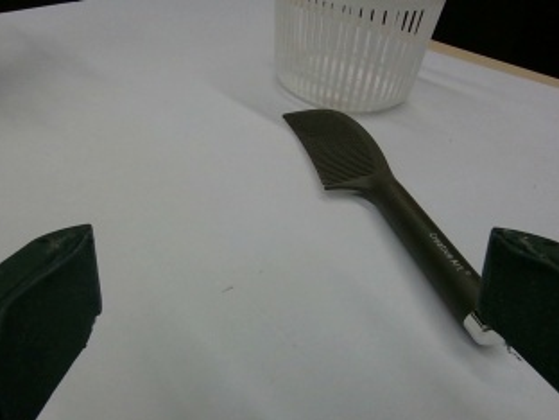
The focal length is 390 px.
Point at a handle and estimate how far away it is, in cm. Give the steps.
Location: (443, 264)
Opposite edges: (414, 256), (443, 235)
Apparent size = √((443 − 414)² + (256 − 235)²) = 36 px
Actual size ≈ 1.7 cm
Distance = focal length × actual size ÷ apparent size = 390 × 1.7 ÷ 36 = 18.4 cm
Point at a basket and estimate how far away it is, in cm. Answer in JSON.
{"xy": [350, 42], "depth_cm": 28.1}
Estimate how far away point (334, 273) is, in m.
0.20
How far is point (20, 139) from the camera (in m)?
0.29
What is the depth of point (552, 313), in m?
0.07
